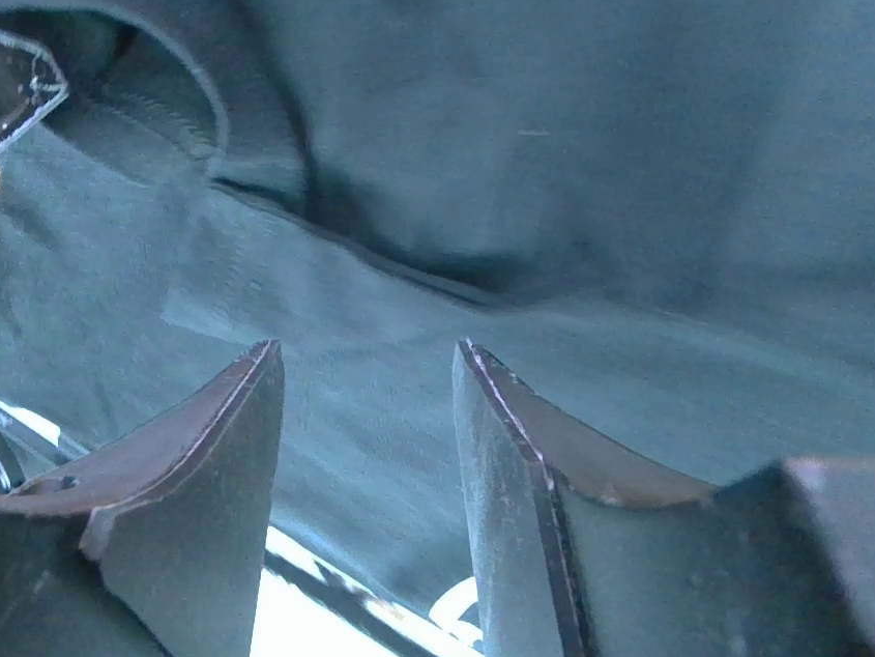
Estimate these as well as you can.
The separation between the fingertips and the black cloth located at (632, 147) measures 7 cm.
